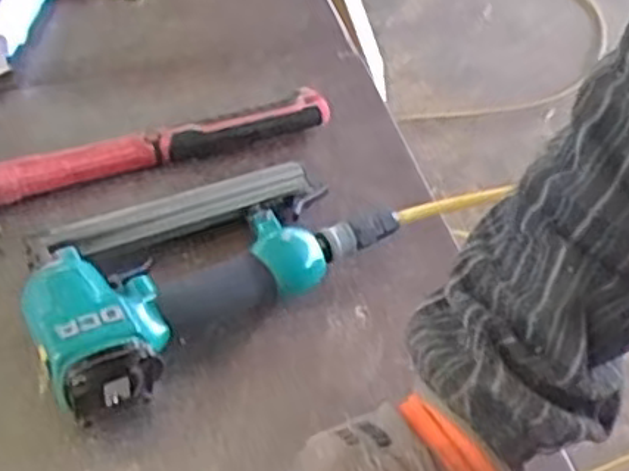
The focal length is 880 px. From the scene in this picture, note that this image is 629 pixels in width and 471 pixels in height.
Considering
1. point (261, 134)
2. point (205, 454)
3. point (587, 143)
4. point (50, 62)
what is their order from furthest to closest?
1. point (50, 62)
2. point (261, 134)
3. point (205, 454)
4. point (587, 143)

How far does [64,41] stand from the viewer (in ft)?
2.805

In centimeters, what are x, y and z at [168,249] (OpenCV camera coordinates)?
(-10.6, 1.0, 64.7)

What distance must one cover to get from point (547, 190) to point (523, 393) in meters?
0.097

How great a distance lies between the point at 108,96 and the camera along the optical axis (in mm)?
801

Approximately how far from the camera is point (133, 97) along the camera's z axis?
801 millimetres

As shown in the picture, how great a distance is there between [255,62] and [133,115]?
0.410 feet

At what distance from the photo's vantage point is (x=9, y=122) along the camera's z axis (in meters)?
0.793

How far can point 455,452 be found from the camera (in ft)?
1.408

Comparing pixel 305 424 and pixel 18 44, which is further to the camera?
pixel 18 44

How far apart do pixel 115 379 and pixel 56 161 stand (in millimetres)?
242

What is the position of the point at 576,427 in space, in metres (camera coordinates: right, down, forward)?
(0.126, 0.092, 0.417)

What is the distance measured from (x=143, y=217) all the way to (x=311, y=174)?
13.7 centimetres

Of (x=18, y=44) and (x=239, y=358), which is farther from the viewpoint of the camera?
(x=18, y=44)

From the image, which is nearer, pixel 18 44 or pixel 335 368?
pixel 335 368

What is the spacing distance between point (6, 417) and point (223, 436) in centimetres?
13.8

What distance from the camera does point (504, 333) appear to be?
1.377 feet

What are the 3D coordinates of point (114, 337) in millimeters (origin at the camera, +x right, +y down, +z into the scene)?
(-119, 61, 528)

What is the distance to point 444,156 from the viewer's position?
180.0 centimetres

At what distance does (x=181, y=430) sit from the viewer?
54.5 centimetres

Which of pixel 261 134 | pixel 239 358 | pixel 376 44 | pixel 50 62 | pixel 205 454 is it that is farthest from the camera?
pixel 376 44

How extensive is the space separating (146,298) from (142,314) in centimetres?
1.2

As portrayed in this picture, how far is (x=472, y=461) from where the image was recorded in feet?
1.414
